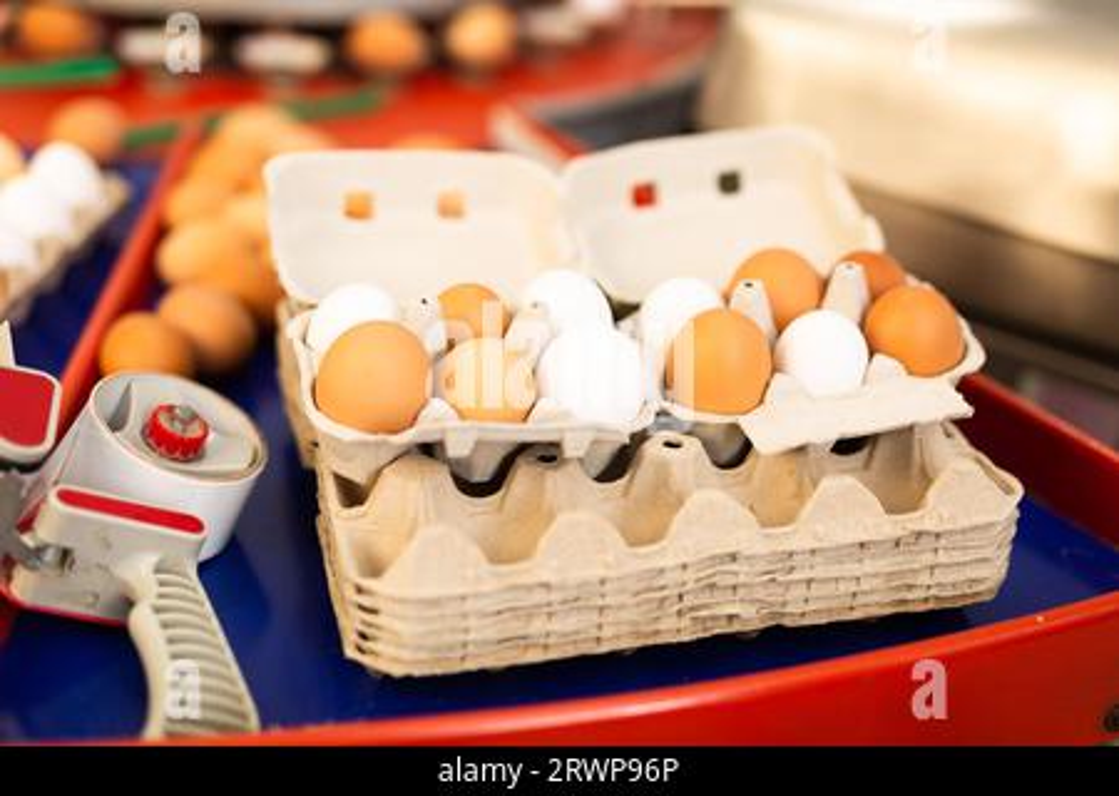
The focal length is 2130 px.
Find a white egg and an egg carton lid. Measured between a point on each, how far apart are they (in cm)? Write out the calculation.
White egg: pixel (593, 374), depth ≈ 85.7 cm
Egg carton lid: pixel (709, 207), depth ≈ 108.1 cm
Offset across the image ≈ 10.7 cm
Depth offset = 108.1 - 85.7 = 22.4 cm
Straight-line distance = √(offset across the image² + depth offset²) = √(10.7² + 22.4²) = 24.8 cm
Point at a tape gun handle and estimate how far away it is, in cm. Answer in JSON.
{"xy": [182, 652], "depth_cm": 82.6}
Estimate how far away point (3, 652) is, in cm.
86.5
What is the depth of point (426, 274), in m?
1.024
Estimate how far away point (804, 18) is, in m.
1.303
